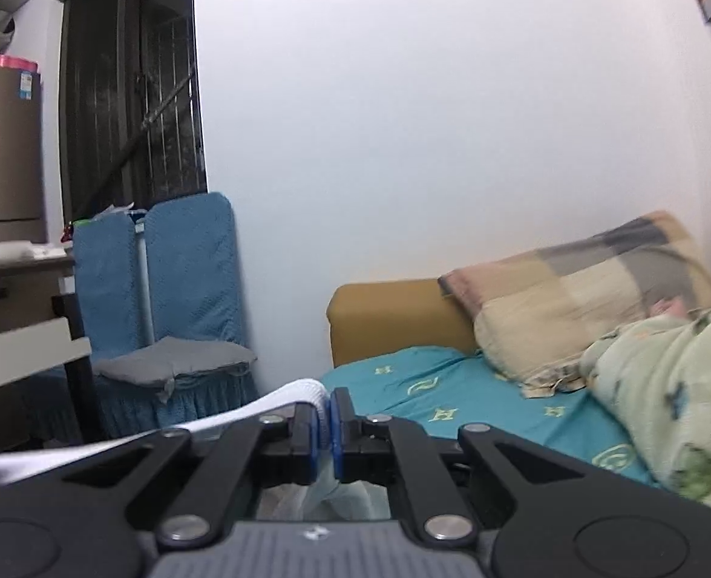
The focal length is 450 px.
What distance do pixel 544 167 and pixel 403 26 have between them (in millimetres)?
578

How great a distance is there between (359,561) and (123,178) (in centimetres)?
191.0

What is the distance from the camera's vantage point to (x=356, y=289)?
4.117 ft

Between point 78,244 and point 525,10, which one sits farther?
point 78,244

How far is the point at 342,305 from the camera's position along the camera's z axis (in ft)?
3.985

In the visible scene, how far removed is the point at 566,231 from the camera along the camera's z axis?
3.674 ft

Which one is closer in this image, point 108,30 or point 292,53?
point 292,53

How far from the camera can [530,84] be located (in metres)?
1.090

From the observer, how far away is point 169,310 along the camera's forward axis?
143.7 centimetres

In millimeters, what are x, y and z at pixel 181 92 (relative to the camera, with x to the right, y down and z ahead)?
(-644, -747, 1495)

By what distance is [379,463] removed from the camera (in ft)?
0.309

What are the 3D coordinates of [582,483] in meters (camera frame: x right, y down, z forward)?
(0.039, 0.033, 0.064)

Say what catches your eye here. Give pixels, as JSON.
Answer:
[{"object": "band", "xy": [142, 440]}]

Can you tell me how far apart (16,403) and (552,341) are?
1.701m

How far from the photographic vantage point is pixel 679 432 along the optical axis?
1.270 ft

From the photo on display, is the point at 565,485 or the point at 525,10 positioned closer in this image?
the point at 565,485

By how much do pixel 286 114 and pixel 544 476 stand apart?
1378 mm

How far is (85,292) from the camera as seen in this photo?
5.054ft
